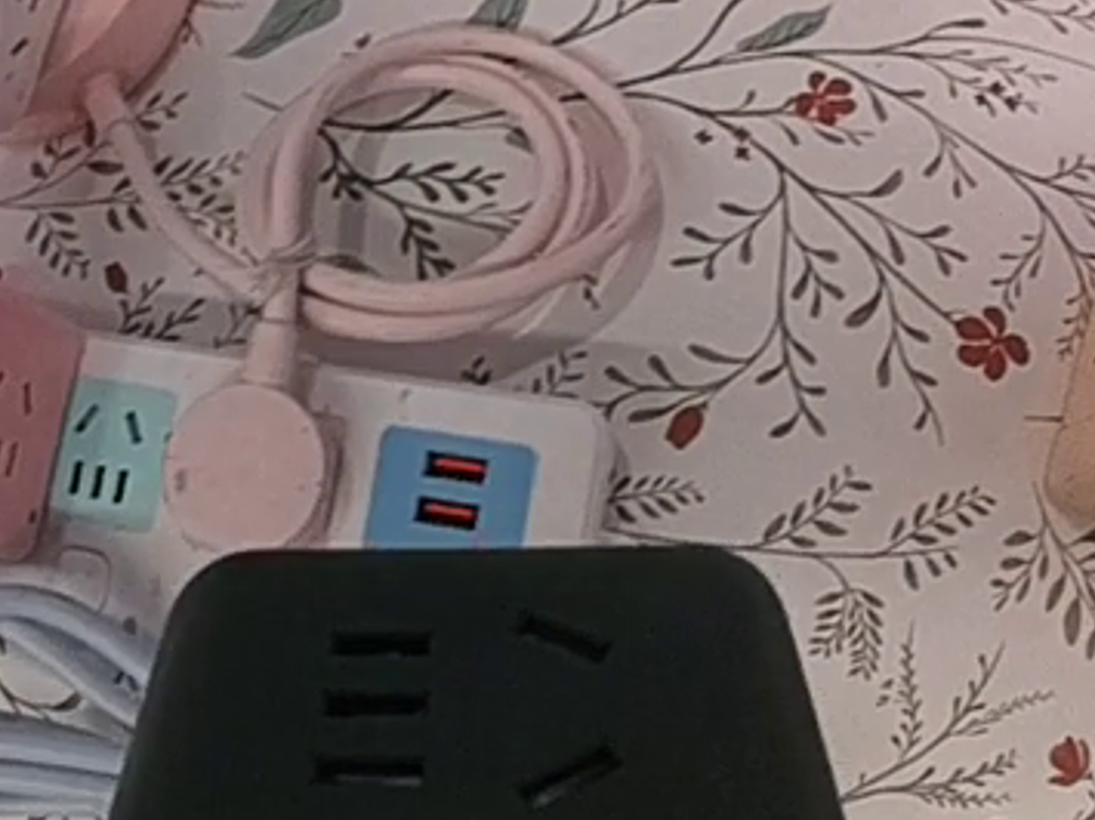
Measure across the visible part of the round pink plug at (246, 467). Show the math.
True span ≈ 3.5 cm
Edge pixels: (168, 467), (328, 467)
Apparent span = 328 − 168 = 160 px
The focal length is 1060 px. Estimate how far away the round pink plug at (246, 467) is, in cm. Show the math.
Depth = focal length × true span ÷ apparent span = 1060 × 3.5 ÷ 160 = 23.2 cm
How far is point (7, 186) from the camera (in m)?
0.294
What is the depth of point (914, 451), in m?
0.235
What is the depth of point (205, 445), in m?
0.218
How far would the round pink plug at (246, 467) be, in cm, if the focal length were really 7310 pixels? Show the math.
Depth = focal length × true span ÷ apparent span = 7310 × 3.5 ÷ 160 = 159.9 cm
